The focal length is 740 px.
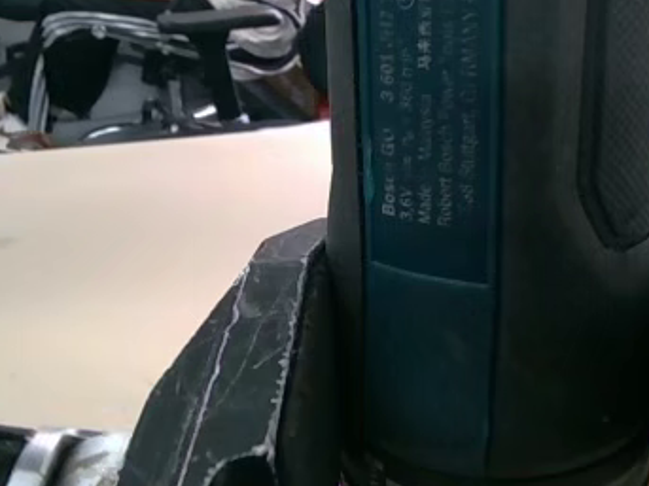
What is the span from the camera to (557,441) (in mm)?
76

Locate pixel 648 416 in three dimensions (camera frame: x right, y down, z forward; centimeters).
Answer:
(3.6, 1.9, 8.0)

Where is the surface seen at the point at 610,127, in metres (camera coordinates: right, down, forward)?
(0.025, -0.010, 0.062)

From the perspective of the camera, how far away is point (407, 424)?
0.256 ft

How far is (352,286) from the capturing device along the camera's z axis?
7.6 cm

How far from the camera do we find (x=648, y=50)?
0.200ft

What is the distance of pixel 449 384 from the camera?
74mm

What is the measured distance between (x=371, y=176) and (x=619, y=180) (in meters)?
0.023

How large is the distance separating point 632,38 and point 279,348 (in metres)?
0.041

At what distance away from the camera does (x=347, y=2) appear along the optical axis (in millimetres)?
65

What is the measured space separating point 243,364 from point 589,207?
1.32 inches

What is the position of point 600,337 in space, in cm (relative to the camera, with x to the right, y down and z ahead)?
(2.7, 0.9, 7.1)

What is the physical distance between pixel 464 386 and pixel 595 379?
13 millimetres

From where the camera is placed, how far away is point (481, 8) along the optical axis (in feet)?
0.195

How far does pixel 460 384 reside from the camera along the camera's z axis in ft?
0.242

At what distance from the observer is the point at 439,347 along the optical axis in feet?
0.239

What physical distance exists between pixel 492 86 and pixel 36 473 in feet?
0.767
